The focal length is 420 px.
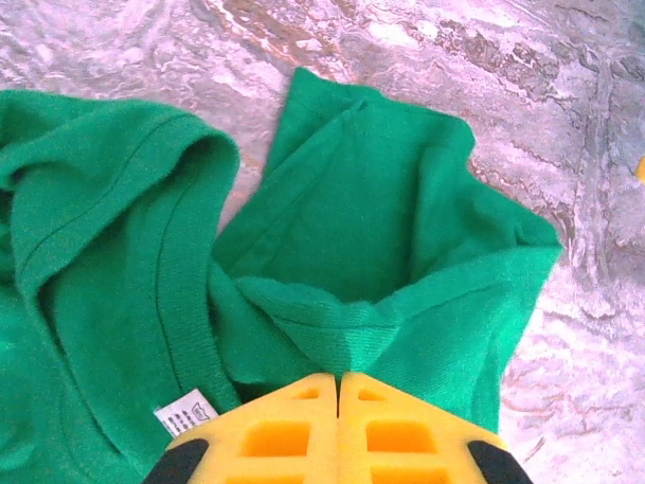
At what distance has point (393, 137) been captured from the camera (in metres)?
0.26

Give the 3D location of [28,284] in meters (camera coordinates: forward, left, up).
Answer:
(0.147, 0.104, -0.015)

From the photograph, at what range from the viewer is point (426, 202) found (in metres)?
0.26

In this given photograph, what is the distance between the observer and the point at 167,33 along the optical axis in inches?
8.96

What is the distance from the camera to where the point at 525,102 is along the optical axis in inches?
12.57

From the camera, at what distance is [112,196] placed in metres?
0.15

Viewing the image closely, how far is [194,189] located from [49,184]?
52mm

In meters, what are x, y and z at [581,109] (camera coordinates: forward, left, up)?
(0.342, -0.218, 0.111)

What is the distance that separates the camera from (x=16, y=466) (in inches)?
6.95

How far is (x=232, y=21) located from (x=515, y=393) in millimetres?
308

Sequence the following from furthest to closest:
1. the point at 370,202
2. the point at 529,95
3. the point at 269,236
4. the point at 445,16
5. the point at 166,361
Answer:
the point at 529,95 > the point at 445,16 > the point at 370,202 > the point at 269,236 > the point at 166,361

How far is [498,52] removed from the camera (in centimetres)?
31.3

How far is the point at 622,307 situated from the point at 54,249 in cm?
39.9

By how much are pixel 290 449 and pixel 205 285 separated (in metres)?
0.09

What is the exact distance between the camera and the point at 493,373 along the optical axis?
9.98 inches

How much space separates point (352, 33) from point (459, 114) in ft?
0.31

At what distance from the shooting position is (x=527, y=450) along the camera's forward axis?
0.29m

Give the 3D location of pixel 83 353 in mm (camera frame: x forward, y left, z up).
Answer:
(154, 89, -41)

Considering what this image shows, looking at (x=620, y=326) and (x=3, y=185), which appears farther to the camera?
(x=620, y=326)

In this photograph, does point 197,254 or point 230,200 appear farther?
point 230,200

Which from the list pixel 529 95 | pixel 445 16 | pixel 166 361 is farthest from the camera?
pixel 529 95

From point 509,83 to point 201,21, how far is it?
0.23 meters

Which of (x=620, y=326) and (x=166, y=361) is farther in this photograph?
(x=620, y=326)
